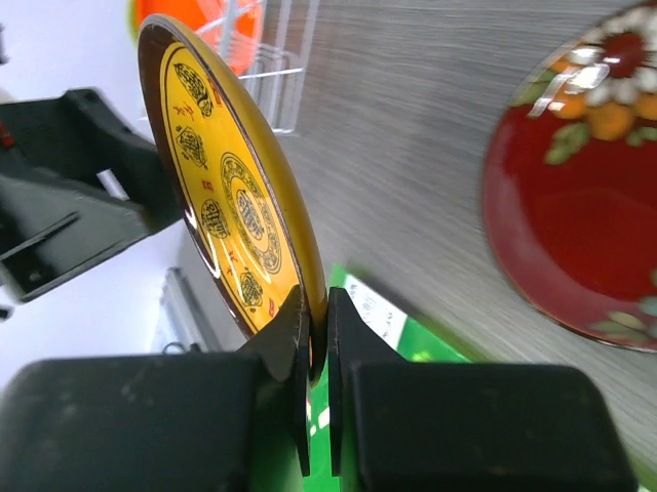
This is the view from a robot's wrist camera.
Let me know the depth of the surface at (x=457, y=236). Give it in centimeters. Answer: 27.3 cm
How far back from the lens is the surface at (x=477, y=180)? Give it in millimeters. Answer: 263 mm
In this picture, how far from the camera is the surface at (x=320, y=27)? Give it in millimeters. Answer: 420 mm
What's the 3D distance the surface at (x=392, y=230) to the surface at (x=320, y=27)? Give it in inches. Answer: 9.7 in
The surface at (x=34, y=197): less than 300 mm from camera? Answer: yes
